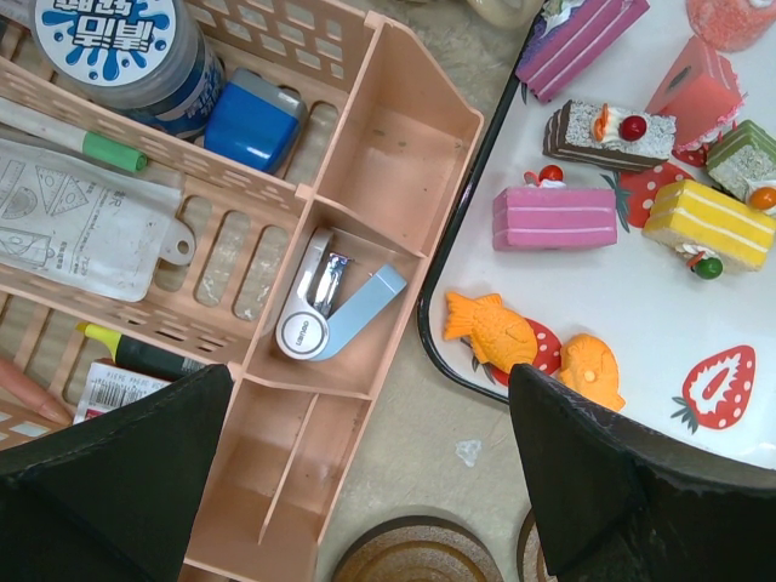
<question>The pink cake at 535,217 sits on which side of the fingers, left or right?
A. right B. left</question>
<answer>A</answer>
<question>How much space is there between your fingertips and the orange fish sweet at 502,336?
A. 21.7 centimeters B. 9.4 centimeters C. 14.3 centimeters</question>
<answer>C</answer>
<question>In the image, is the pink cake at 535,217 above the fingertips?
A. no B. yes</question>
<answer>B</answer>
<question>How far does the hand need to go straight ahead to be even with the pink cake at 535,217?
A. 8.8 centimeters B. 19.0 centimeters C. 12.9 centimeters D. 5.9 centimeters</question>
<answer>C</answer>
